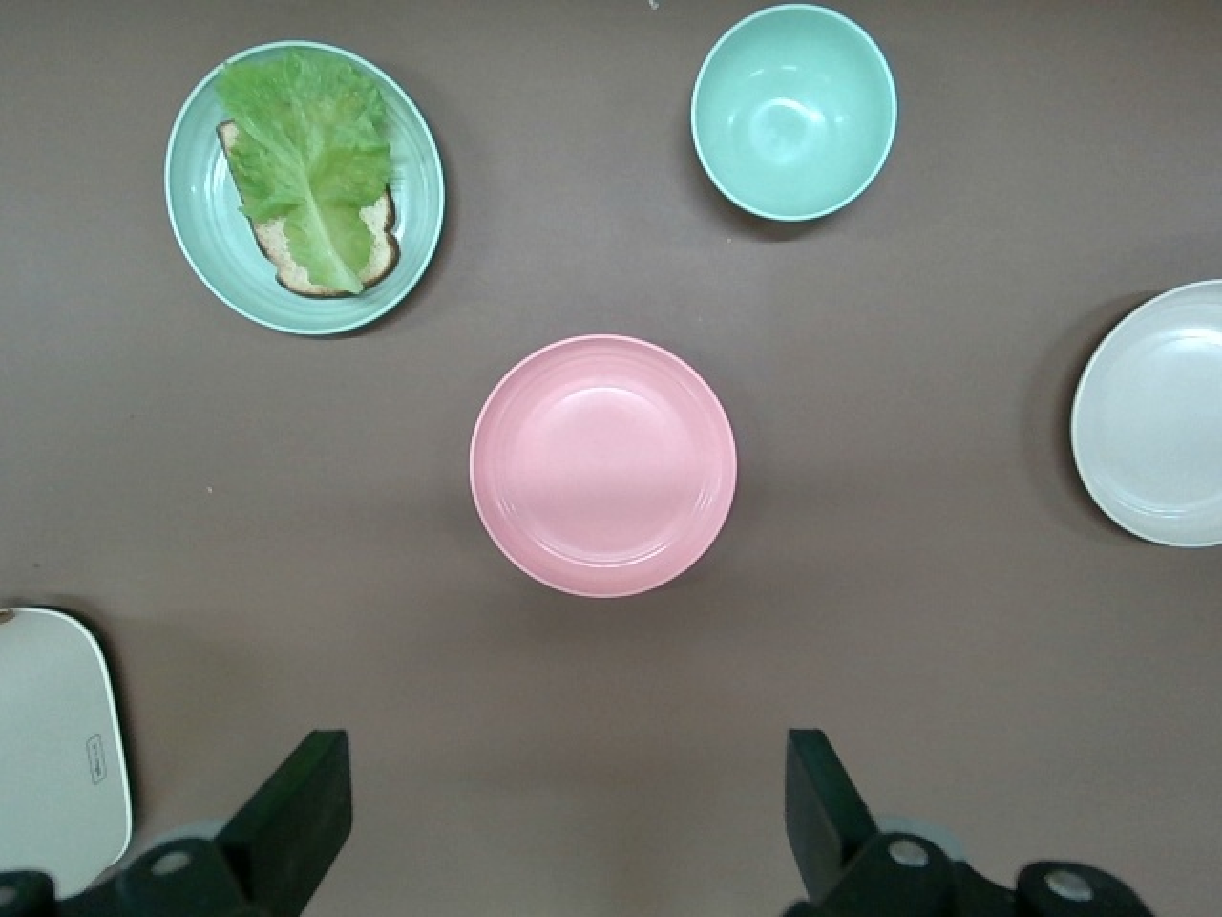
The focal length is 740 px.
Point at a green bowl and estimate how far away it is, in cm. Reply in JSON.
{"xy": [795, 106], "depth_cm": 52.0}
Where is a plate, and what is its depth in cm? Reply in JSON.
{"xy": [604, 459], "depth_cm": 57.2}
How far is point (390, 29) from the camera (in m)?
0.529
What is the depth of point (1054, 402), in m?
0.558
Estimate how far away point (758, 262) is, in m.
0.548
